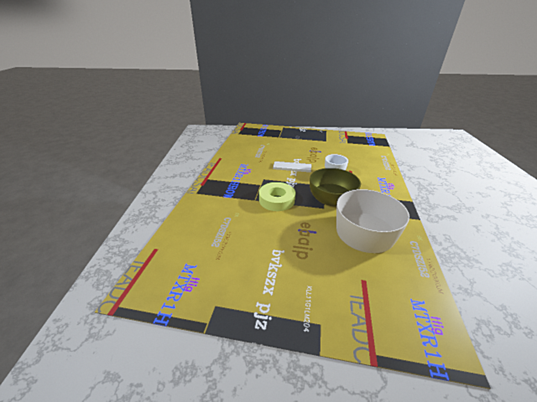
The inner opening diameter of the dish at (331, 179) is 8.8 centimetres.
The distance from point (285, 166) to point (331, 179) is 11.2 centimetres.
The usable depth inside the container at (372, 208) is 4.5 centimetres.
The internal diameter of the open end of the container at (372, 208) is 10.2 centimetres.
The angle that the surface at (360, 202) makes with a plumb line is 8 deg.
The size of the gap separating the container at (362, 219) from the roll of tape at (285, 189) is 8.2 centimetres.
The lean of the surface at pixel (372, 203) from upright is 8 deg.
